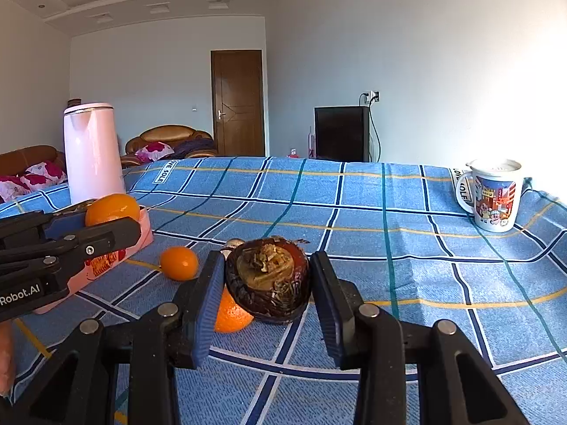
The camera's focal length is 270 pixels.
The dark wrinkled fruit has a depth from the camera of 10 centimeters.
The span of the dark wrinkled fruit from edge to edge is 3 centimeters.
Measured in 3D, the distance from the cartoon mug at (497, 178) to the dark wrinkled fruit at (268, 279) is 36 centimeters.
